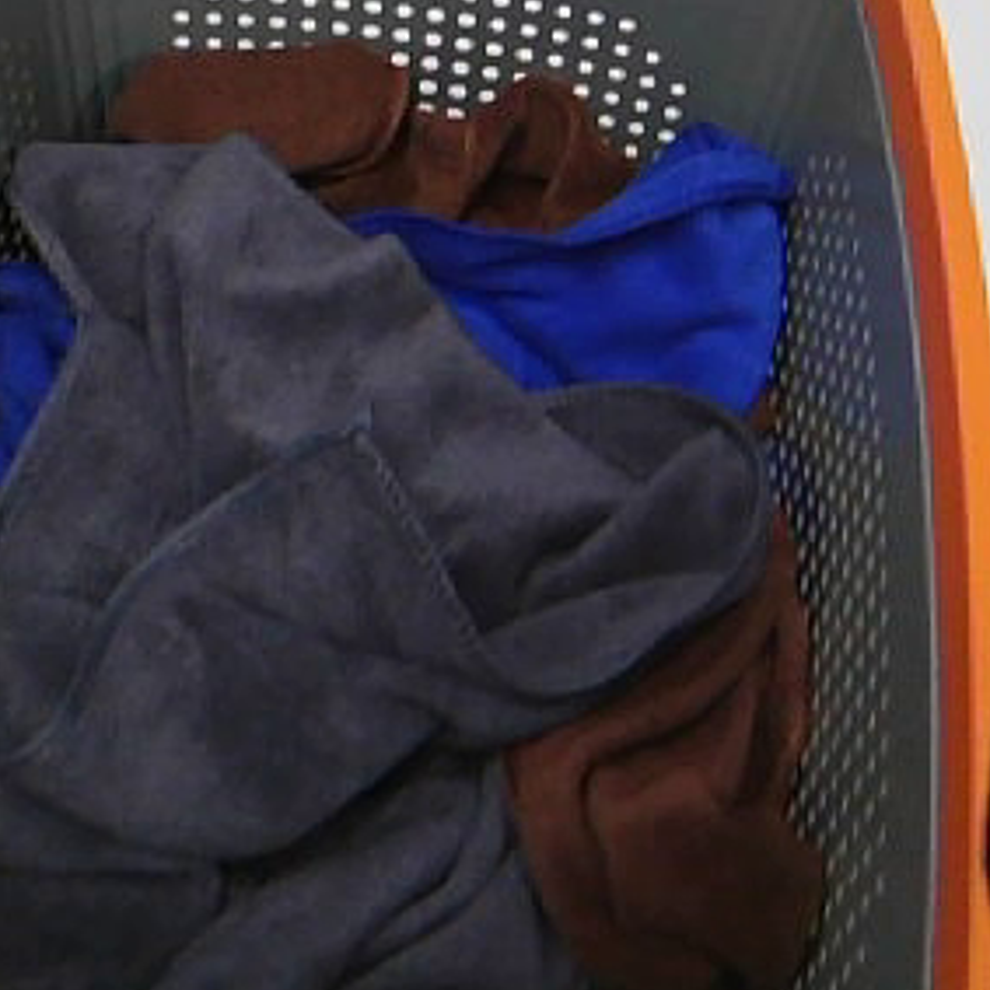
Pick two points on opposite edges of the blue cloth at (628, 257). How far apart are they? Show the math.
Physical span ≈ 13.5 cm
Edge pixels: (353, 230), (781, 273)
Apparent span = sqrt((781 - 353)^2 + (273 - 230)^2) = 430 px
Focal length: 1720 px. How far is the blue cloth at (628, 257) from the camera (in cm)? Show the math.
Depth = focal length * physical span / apparent span = 1720 * 13.5 / 430 = 54.0 cm
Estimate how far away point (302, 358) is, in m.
0.49
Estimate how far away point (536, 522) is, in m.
0.47
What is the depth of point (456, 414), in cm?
49.7
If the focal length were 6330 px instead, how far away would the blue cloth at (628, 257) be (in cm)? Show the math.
Depth = focal length * physical span / apparent span = 6330 * 13.5 / 430 = 198.7 cm
